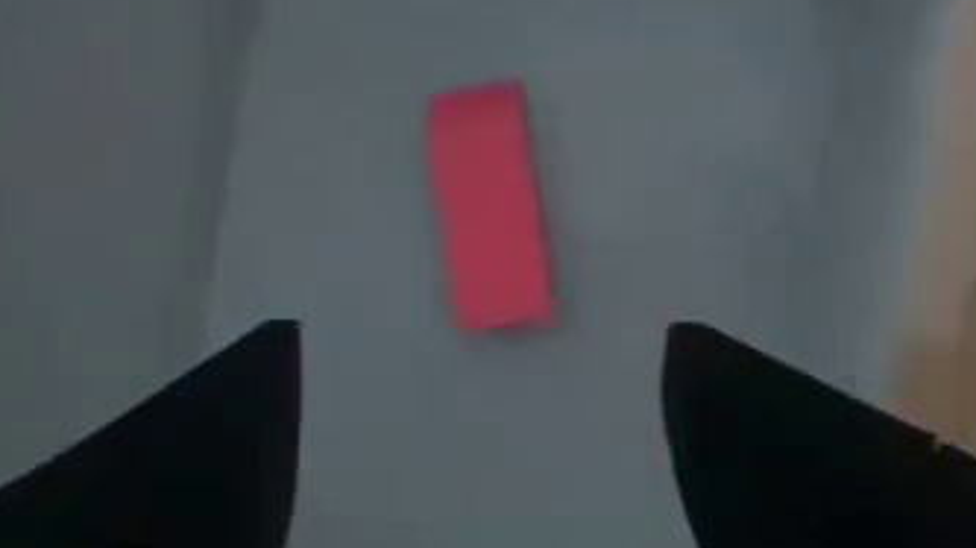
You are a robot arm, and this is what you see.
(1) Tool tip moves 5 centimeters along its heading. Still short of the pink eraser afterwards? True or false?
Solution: true
